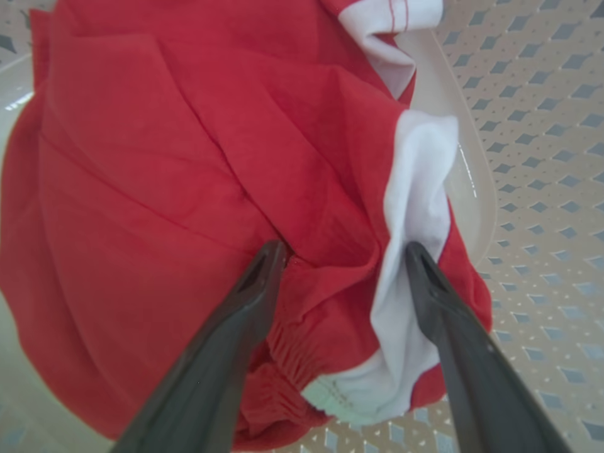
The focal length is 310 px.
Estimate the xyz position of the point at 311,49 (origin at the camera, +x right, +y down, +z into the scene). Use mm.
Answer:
(4, -72, 126)

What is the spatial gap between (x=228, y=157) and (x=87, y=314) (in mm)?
80

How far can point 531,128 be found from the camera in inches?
5.16

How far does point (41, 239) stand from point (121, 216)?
35mm

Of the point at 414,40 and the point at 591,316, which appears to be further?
the point at 414,40

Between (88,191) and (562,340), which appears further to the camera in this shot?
(88,191)

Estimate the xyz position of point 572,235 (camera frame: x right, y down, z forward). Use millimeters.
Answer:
(115, 3, 113)

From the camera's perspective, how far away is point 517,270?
12.5cm

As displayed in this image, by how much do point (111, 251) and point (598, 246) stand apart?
0.19 metres

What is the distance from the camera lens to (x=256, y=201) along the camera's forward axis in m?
0.12

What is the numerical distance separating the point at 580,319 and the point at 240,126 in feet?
0.48

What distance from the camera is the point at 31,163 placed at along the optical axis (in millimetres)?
128

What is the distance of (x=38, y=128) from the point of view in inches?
5.04

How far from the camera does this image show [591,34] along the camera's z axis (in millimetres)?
98

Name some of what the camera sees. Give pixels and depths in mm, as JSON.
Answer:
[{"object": "clothing", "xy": [157, 157], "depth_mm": 124}]

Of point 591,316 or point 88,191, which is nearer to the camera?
point 591,316

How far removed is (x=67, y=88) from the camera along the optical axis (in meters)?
0.12

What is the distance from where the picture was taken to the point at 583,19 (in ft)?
0.32
